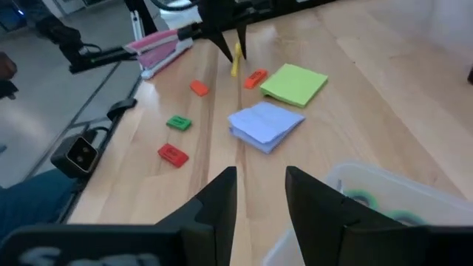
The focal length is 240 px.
I need to line up with the green eraser at (178,122). How far sideways, in metres? Count right as positive.
-0.104

By how much should the gripper move forward to bring its tips level with the green eraser at (178,122), in metres?
0.263

